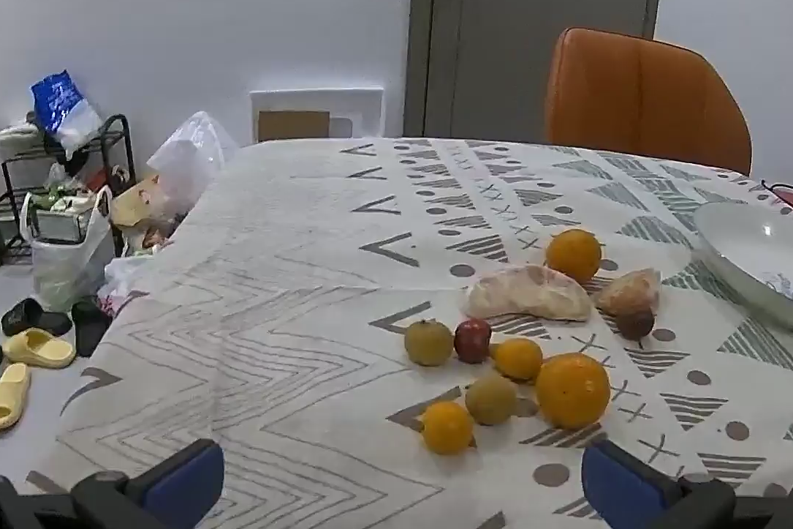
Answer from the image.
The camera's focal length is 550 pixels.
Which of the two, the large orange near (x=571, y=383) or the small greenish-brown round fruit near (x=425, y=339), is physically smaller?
small greenish-brown round fruit
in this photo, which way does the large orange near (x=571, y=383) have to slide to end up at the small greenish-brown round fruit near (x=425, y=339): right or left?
left
